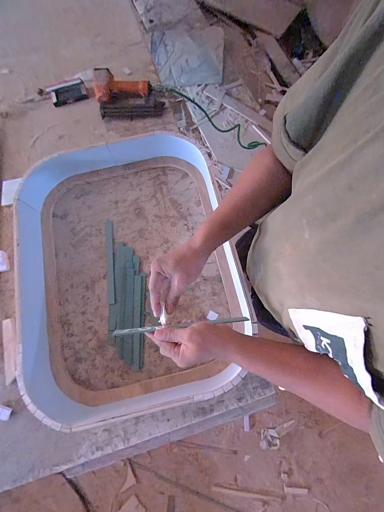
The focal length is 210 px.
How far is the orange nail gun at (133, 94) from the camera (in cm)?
73.6
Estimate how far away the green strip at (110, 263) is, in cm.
63.2
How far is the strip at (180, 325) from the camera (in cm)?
40.2
